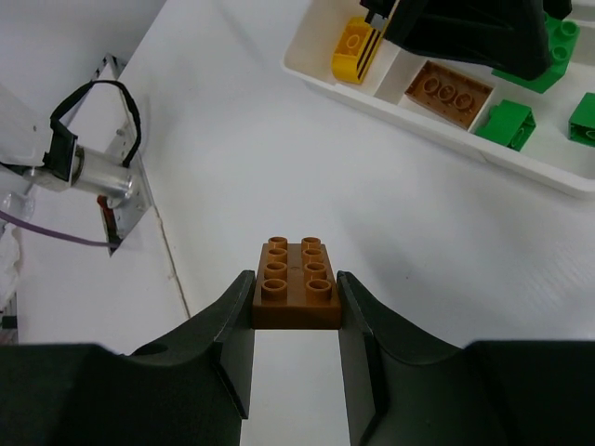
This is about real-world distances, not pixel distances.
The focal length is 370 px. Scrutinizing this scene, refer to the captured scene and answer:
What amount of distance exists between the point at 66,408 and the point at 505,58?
8.70 inches

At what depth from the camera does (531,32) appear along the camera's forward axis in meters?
0.168

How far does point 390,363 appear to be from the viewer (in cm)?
6.2

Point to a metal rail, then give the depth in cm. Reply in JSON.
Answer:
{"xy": [112, 177], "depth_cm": 55.4}

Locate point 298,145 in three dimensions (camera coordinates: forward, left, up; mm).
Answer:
(388, 6, 87)

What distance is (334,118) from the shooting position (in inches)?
14.43

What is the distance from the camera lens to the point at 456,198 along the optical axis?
281mm

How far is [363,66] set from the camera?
0.343 meters

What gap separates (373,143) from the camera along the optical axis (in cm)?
33.4

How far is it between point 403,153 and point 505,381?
0.299 meters

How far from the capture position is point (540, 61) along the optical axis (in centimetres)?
17.9

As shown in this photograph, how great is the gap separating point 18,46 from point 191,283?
2.060ft

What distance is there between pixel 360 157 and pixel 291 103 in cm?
11.9

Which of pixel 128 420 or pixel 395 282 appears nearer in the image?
pixel 128 420

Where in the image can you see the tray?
(390,103)

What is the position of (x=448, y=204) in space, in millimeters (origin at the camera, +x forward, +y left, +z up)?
(284, -112, 18)

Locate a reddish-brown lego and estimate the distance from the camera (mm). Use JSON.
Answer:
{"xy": [297, 299], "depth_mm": 128}

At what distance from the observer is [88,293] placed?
23.89 inches

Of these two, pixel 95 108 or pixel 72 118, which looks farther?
pixel 72 118

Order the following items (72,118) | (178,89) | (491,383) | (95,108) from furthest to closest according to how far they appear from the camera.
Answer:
(72,118)
(95,108)
(178,89)
(491,383)
